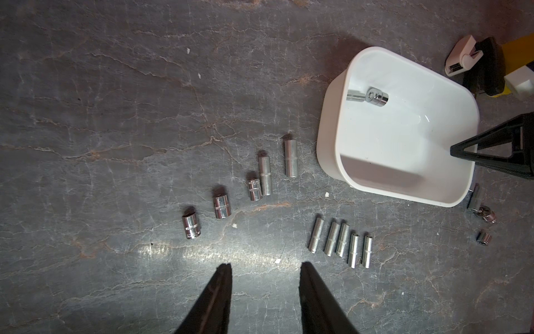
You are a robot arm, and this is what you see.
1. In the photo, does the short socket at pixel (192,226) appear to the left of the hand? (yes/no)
yes
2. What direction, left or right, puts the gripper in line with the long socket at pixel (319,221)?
right
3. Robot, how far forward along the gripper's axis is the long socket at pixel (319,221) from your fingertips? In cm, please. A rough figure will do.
15 cm
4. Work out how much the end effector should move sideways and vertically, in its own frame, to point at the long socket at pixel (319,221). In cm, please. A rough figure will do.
right 8 cm, down 10 cm
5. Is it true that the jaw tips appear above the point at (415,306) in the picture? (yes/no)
yes
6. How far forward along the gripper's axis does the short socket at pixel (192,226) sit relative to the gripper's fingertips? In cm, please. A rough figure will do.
10 cm
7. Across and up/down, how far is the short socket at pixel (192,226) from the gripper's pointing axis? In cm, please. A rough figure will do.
left 8 cm, down 7 cm
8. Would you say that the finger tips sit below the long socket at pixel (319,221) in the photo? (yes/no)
yes
